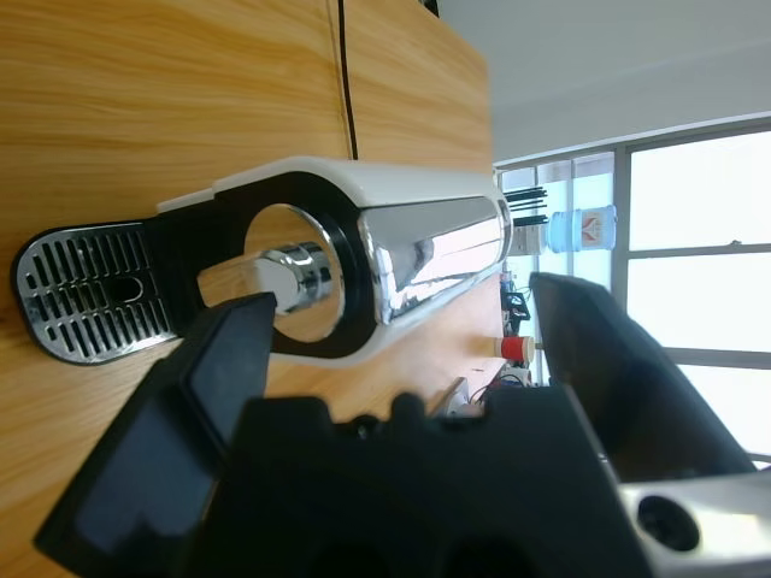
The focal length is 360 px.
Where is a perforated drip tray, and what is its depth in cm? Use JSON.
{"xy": [92, 304], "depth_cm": 21.7}
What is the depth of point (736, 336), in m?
1.880
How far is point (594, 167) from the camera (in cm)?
204.1
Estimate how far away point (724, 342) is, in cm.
191.1
